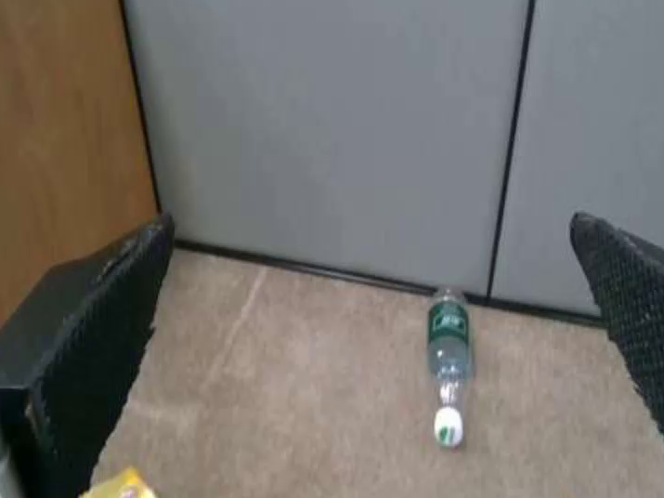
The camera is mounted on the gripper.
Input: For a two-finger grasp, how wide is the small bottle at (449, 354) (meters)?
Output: Probably around 0.050 meters.
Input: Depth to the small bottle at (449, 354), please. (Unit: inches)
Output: Approximately 22.1 inches.
